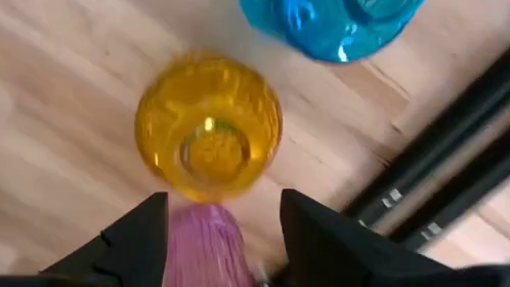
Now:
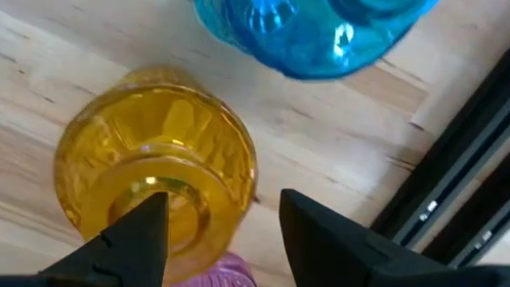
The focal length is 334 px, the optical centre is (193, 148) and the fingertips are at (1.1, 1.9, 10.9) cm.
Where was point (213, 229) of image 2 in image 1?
[247, 169]
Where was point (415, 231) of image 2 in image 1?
[380, 214]
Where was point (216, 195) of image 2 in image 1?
[255, 144]
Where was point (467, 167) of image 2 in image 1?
[427, 169]
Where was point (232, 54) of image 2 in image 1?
[258, 38]
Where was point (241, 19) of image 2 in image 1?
[284, 11]
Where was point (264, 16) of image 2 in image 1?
[298, 13]
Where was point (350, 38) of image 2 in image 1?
[354, 31]
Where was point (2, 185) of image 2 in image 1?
[53, 115]
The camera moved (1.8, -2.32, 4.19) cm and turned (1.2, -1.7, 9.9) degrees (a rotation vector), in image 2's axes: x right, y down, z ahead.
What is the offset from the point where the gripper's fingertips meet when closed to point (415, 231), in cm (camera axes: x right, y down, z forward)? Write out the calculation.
Match in image 1: (380, 214)
Lens distortion: small
Without the rotation = (380, 214) rotated by (-1.2, 1.7, -9.9) degrees = (403, 188)
Disparity in y = 188 - 231 = -43 px
Pixels from centre = 188 - 148 = 40 px
Depth = (focal length × move down - pixels from centre × move ahead) / disparity = (334 × (-2.32) - 40 × 4.19) / (-43) = (-774.88 - 167.6) / (-43) = -942.48 / (-43) = 21.9 cm
Right of the camera ≈ 14.7 cm
Down from the camera ≈ 5.5 cm
From the fingertips = (right, down, depth) - fingertips = (14.7, 5.5, 21.9) - (1.1, 1.9, 10.9) = (13.6, 3.6, 11.0) cm
If I closed now, would that point be between the fingertips? no
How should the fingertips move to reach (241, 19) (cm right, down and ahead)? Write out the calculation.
Match in image 1: (284, 11)
Lens distortion: small
Without the rotation = (284, 11) rotated by (-1.2, 1.7, -9.9) degrees = (269, 4)
Disparity in x = 269 - 241 = 28 px
Pixels from centre = 269 - 193 = 76 px
Depth = (focal length × move right - pixels from centre × move ahead) / disparity = (334 × 1.8 - 76 × 4.19) / 28 = (601.2 - 318.44) / 28 = 282.76 / 28 = 10.1 cm
Right of the camera = (x - centre x) × depth / focal length = (241 - 193) × 10.1 / 334 = 1.5 cm
Down from the camera = (y - centre y) × depth / focal length = (19 - 148) × 10.1 / 334 = -3.9 cm
From the fingertips = (right, down, depth) - fingertips = (1.5, -3.9, 10.1) - (1.1, 1.9, 10.9) = (0.4, -5.8, -0.8) cm
If I closed now, would that point be between the fingertips? no
